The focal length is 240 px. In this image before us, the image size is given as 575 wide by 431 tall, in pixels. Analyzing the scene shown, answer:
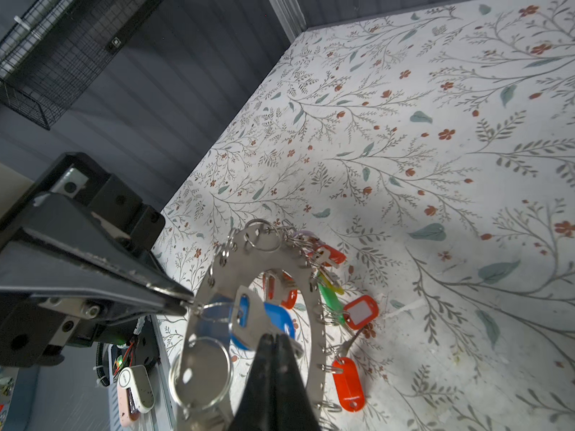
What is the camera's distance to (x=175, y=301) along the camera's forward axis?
0.099 metres

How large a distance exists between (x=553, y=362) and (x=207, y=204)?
1.667 feet

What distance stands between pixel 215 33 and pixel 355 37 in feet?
1.165

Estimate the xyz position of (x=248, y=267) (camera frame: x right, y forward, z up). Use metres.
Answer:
(-0.020, 0.123, -0.025)

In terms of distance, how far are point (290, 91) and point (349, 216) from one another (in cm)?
36.5

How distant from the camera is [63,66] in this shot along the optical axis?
0.453m

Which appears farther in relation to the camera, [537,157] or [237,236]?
[537,157]

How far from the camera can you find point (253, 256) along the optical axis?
4.98 inches

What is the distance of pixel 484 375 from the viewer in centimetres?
19.7

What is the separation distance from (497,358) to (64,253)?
290mm

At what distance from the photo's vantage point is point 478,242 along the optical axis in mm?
237

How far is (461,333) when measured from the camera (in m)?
0.215

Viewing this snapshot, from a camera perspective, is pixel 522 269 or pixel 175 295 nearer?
pixel 175 295

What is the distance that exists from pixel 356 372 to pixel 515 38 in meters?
0.420

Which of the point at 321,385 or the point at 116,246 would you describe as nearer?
the point at 116,246

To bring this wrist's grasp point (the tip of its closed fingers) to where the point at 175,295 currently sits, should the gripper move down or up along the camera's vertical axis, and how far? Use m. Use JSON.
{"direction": "up", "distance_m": 0.017}

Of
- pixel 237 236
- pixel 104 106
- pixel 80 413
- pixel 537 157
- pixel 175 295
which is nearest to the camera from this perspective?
pixel 175 295

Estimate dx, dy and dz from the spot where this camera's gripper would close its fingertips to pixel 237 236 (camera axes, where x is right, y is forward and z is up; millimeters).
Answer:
(-20, 25, 39)

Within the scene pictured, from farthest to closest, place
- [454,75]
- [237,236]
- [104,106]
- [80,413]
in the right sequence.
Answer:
[104,106] > [80,413] > [454,75] > [237,236]

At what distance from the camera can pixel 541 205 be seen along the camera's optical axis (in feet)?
0.742

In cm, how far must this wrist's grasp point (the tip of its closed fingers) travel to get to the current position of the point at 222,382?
2.8

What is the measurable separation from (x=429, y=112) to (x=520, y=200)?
152 millimetres

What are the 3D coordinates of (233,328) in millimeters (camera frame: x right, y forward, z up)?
(-25, 107, -47)

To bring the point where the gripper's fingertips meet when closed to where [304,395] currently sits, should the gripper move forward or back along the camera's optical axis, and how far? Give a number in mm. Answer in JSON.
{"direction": "back", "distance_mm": 28}

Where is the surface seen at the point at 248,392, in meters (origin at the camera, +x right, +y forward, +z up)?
(-0.011, 0.066, -0.045)

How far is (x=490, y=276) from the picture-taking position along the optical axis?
0.728 feet

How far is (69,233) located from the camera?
0.102m
